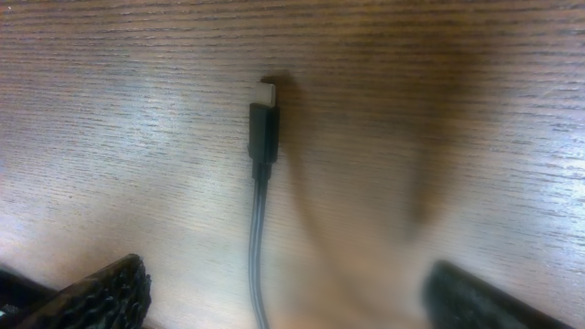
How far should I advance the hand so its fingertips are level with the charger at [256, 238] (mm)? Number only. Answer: 18
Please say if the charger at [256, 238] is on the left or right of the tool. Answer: left
